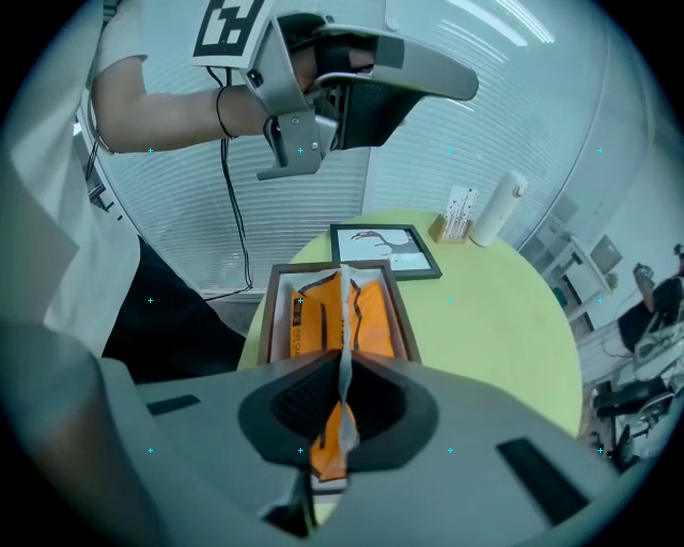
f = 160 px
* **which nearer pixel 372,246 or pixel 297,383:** pixel 297,383
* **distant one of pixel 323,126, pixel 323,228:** pixel 323,228
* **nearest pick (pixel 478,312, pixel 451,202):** pixel 478,312
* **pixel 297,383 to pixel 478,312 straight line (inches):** 12.0
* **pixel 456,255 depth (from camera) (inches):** 12.3
